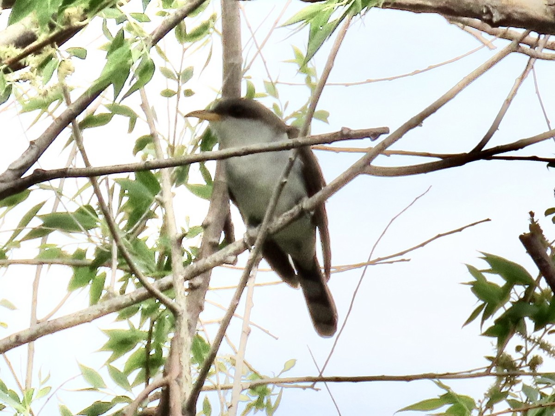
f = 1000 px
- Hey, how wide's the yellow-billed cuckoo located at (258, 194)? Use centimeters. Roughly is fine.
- 8cm
